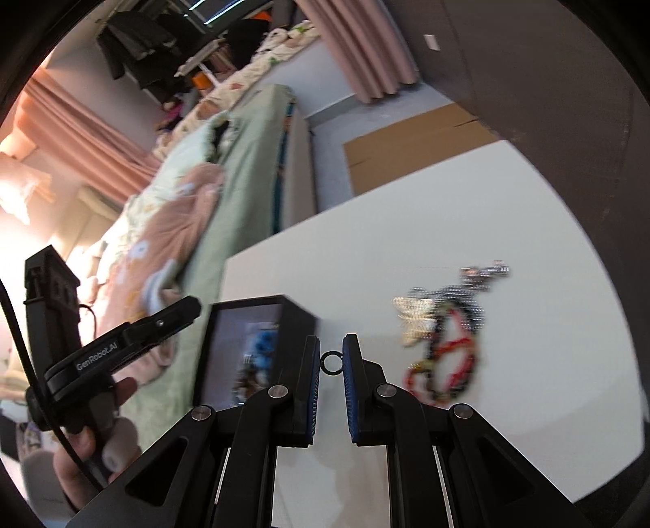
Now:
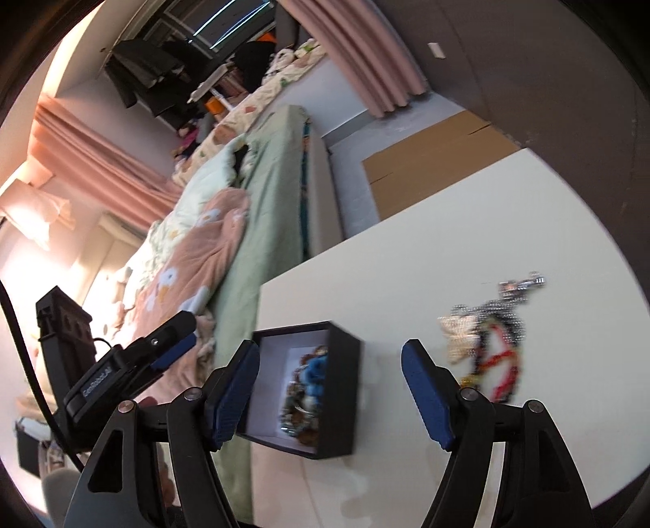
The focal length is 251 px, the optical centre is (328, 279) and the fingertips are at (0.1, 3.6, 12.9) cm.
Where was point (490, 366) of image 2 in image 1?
[446, 352]
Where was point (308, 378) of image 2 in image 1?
[258, 350]
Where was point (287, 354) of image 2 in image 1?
[241, 328]
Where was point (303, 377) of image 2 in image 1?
[253, 348]
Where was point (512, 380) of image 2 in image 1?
[469, 369]
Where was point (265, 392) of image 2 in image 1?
[220, 363]
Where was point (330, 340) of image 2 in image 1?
[281, 314]
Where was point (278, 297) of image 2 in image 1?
[242, 272]
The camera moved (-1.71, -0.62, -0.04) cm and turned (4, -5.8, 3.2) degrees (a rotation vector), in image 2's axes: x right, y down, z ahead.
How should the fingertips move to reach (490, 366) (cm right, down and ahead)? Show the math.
Match in image 1: (446, 352)
Lens distortion: too large to triangulate
Estimated depth ≈ 15.7 cm
Right of the camera ≈ 12.6 cm
Down from the camera ≈ 6.8 cm
Offset = (right, down, depth) - fingertips = (12.6, 6.8, 15.7) - (0.1, 3.6, 12.9) = (12.5, 3.2, 2.8) cm
Between the fingers? no
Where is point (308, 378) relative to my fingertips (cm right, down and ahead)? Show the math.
Match in image 1: (258, 350)
Lens distortion: too large to triangulate
Estimated depth ≈ 19.1 cm
Right of the camera ≈ -1.6 cm
Down from the camera ≈ 7.9 cm
Offset = (right, down, depth) - fingertips = (-1.6, 7.9, 19.1) - (0.1, 3.6, 12.9) = (-1.7, 4.3, 6.2) cm
Between the fingers? no
